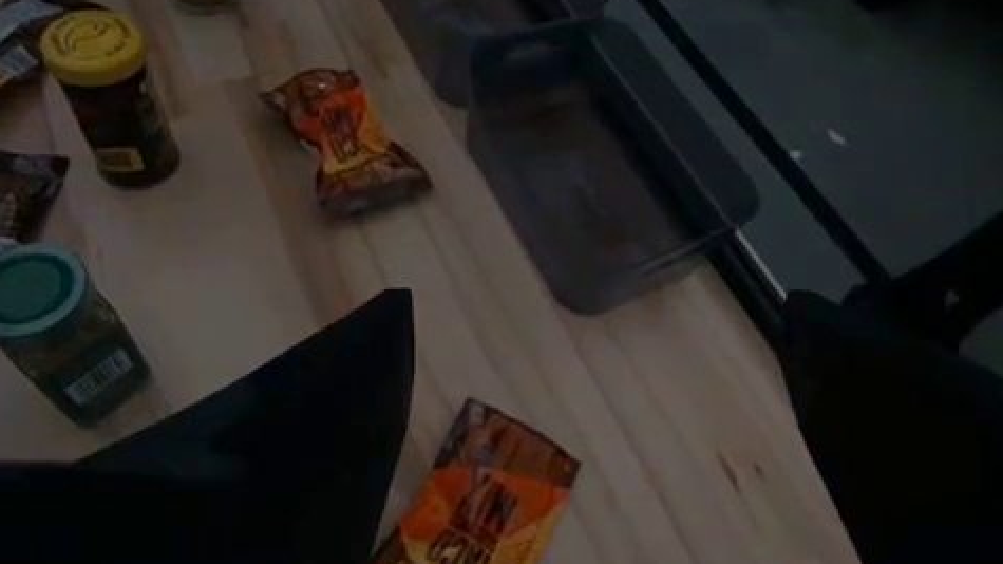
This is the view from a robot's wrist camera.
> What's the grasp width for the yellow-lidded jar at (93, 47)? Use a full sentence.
To fit around the yellow-lidded jar at (93, 47), the fingers should spread 4.4 cm.
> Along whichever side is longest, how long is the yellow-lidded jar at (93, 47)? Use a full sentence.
Along its longest axis, the yellow-lidded jar at (93, 47) measures 11.2 cm.
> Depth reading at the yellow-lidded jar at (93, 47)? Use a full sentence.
The yellow-lidded jar at (93, 47) lies at roughly 36.6 cm from the camera.
